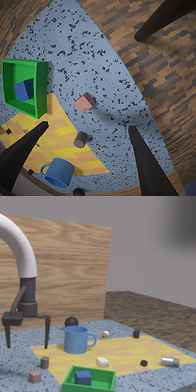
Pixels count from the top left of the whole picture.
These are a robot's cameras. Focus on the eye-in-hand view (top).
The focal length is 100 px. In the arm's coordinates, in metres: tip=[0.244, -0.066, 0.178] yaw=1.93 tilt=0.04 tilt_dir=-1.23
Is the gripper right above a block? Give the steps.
Block: pixel (84, 102)
Where the gripper would land: (97, 97)
Error right in the image ≈ -0.021 m
Error up in the image ≈ -0.003 m
Image right, in the arm's axes = (cos(yaw), sin(yaw)) = (cos(1.93), sin(1.93)) = (-0.352, 0.936)
Image up, in the arm's axes = (-sin(yaw), cos(yaw)) = (-0.936, -0.352)
Move = error right × image right + error up × image up = -0.021 × (-0.352, 0.936) + (-0.003) × (-0.936, -0.352) = (0.010, -0.019) m
New position = tip + move = (0.244, -0.066) + (0.010, -0.019) = (0.254, -0.085) m
Length of the move = √(0.010² + (-0.019)²) = 0.021 m
Lined up (within 0.02 m)? 0.021 ≥ 0.02, so no
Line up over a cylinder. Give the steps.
Cylinder: pixel (80, 140)
Where the gripper would land: (97, 97)
Error right in the image ≈ -0.038 m
Error up in the image ≈ -0.095 m
Image right, in the arm's axes = (cos(yaw), sin(yaw)) = (cos(1.93), sin(1.93)) = (-0.352, 0.936)
Image up, in the arm's axes = (-sin(yaw), cos(yaw)) = (-0.936, -0.352)
Move = error right × image right + error up × image up = -0.038 × (-0.352, 0.936) + (-0.095) × (-0.936, -0.352) = (0.102, -0.002) m
New position = tip + move = (0.244, -0.066) + (0.102, -0.002) = (0.346, -0.068) m
Length of the move = √(0.102² + (-0.002)²) = 0.102 m
Already lined up (within 0.02 m)? 0.102 ≥ 0.02, so no
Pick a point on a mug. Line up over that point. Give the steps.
Mug: pixel (58, 172)
Where the gripper would land: (97, 97)
Error right in the image ≈ -0.126 m
Error up in the image ≈ -0.240 m
Image right, in the arm's axes = (cos(yaw), sin(yaw)) = (cos(1.93), sin(1.93)) = (-0.352, 0.936)
Image up, in the arm's axes = (-sin(yaw), cos(yaw)) = (-0.936, -0.352)
Move = error right × image right + error up × image up = -0.126 × (-0.352, 0.936) + (-0.240) × (-0.936, -0.352) = (0.269, -0.033) m
New position = tip + move = (0.244, -0.066) + (0.269, -0.033) = (0.513, -0.099) m
Length of the move = √(0.269² + (-0.033)²) = 0.271 m
Already lined up (within 0.02 m)? 0.271 ≥ 0.02, so no
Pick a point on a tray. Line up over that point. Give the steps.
Tray: pixel (21, 74)
Where the gripper would land: (97, 97)
Error right in the image ≈ -0.206 m
Error up in the image ≈ 0.056 m
Image right, in the arm's axes = (cos(yaw), sin(yaw)) = (cos(1.93), sin(1.93)) = (-0.352, 0.936)
Image up, in the arm's axes = (-sin(yaw), cos(yaw)) = (-0.936, -0.352)
Move = error right × image right + error up × image up = -0.206 × (-0.352, 0.936) + 0.056 × (-0.936, -0.352) = (0.020, -0.213) m
New position = tip + move = (0.244, -0.066) + (0.020, -0.213) = (0.264, -0.279) m
Length of the move = √(0.020² + (-0.213)²) = 0.214 m
Already lined up (within 0.02 m)? 0.214 ≥ 0.02, so no
